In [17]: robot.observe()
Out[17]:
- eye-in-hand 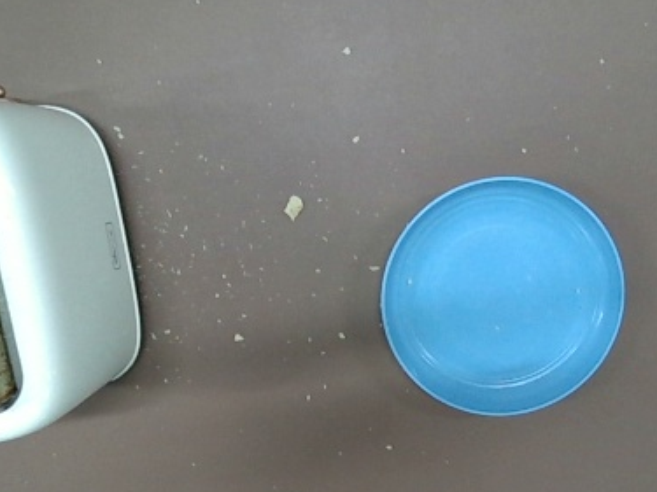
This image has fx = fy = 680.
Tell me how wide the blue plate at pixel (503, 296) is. 20.1 centimetres
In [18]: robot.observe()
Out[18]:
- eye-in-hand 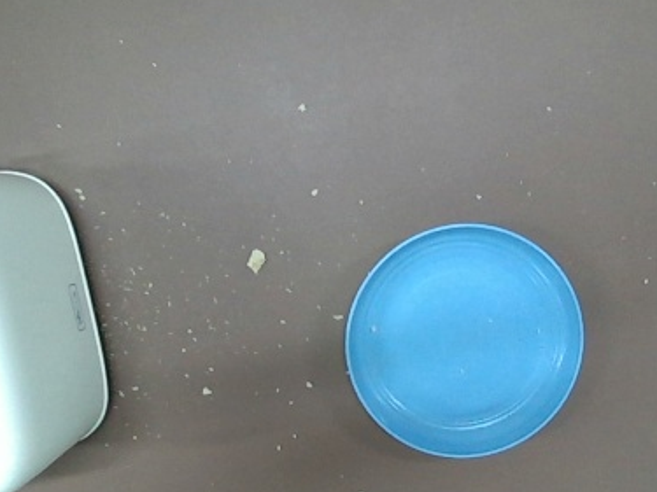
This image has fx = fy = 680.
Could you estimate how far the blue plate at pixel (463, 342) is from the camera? 58.2 centimetres
